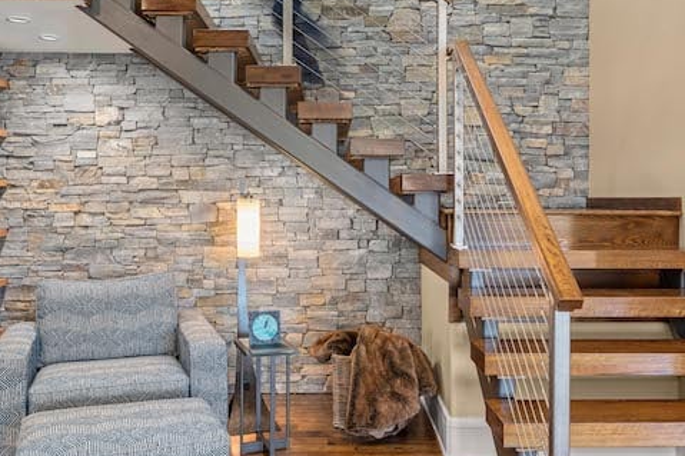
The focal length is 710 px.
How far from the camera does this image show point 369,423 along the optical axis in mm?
3614

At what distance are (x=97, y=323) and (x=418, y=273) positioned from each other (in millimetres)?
1993

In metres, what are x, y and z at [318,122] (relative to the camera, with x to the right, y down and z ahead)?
(-0.12, -0.52, 3.46)

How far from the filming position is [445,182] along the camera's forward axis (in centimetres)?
347

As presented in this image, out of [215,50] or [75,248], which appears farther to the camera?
[75,248]

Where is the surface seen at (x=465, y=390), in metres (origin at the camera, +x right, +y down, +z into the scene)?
(0.57, 0.76, 3.43)

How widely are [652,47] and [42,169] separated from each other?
12.0 ft

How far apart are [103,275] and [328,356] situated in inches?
61.8

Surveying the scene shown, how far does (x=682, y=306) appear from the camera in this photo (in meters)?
3.02

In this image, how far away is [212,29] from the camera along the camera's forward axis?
3.45m

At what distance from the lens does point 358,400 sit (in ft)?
12.0

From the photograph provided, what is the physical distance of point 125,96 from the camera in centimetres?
440

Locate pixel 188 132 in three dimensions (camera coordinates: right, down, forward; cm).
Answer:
(-98, -61, 444)

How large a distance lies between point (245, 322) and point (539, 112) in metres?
2.30

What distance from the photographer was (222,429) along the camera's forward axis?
106 inches

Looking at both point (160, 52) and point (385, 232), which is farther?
point (385, 232)

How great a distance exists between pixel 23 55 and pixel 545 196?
3.45 metres

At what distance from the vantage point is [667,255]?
131 inches

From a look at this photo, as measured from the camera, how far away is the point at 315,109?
3418 mm

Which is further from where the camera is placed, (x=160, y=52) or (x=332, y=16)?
(x=332, y=16)

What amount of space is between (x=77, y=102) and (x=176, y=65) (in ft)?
4.45
